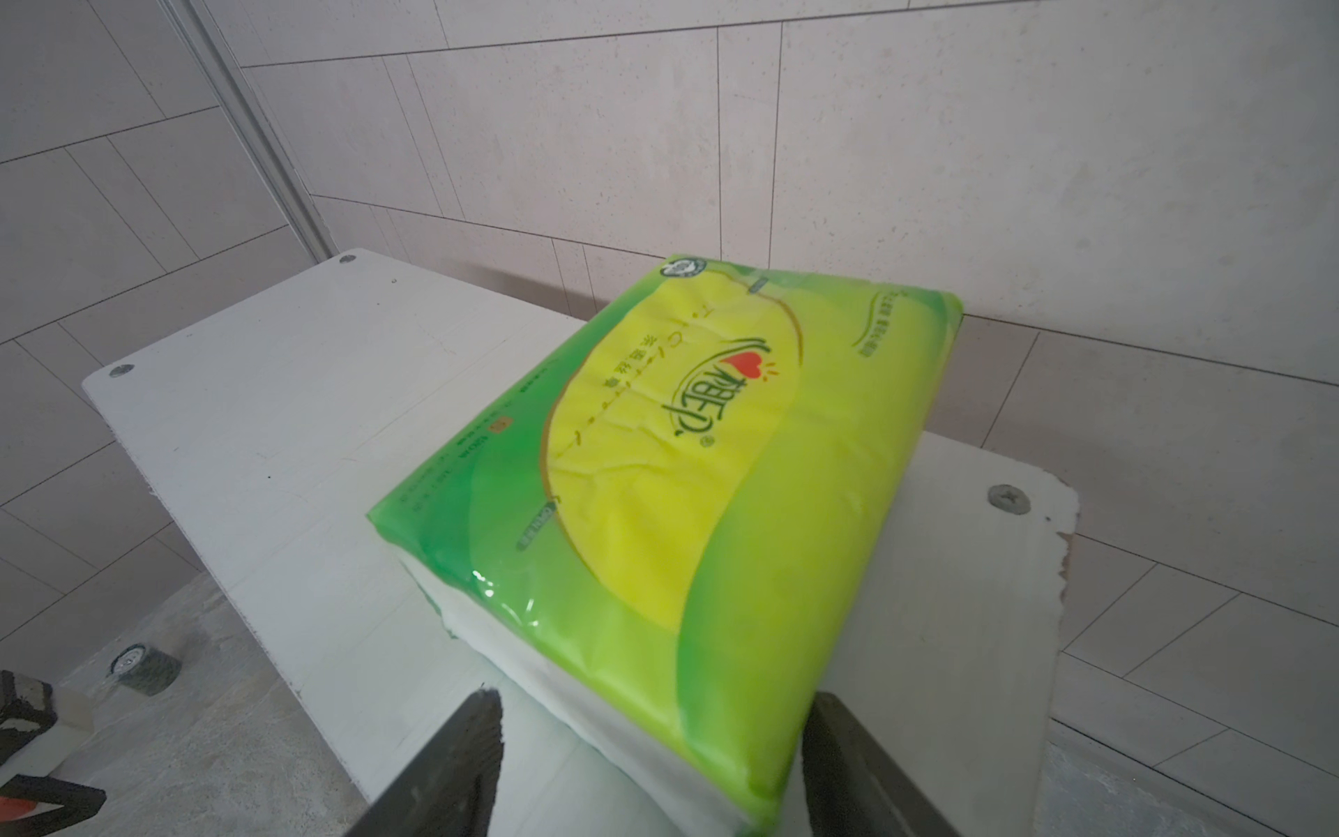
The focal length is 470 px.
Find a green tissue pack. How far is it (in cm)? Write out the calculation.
Pixel: (725, 471)
Opposite edges: (461, 431), (861, 579)
Size in the image = sqrt((861 - 461)**2 + (579 - 431)**2) = 427 px
Real size ~ 9.9 cm
Depth = focal length * real size / size in the image = 470 * 9.9 / 427 = 10.9 cm
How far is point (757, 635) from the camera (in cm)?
7.7
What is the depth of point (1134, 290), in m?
0.227
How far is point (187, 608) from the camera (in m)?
0.629
